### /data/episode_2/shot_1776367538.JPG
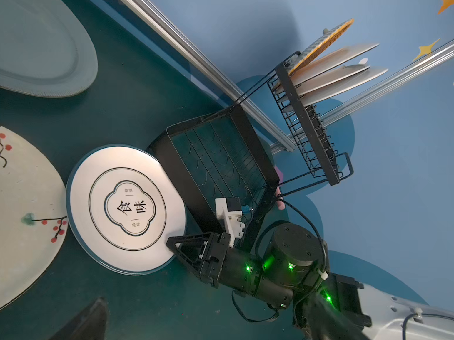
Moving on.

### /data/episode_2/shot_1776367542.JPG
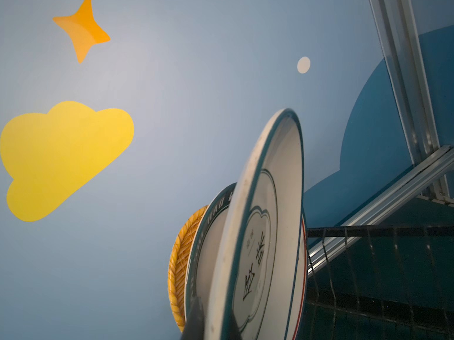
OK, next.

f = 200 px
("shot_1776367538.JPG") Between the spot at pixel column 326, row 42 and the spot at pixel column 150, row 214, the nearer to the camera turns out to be the spot at pixel column 150, row 214.
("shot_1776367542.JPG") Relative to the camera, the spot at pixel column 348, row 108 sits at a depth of 0.44 metres.
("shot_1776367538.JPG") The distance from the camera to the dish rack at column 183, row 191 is 0.37 metres.
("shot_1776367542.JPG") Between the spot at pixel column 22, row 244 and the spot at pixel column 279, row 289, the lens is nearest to the spot at pixel column 279, row 289.
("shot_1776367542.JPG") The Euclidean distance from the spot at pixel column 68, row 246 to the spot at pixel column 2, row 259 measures 0.11 metres.
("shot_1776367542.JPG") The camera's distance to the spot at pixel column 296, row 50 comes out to 0.39 metres.
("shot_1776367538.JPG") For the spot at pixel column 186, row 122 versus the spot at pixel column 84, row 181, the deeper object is the spot at pixel column 186, row 122.
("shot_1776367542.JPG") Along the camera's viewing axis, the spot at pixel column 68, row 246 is 0.33 metres out.
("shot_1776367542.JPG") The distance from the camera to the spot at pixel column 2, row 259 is 0.30 metres.
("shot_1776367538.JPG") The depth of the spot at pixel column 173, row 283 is 0.31 metres.
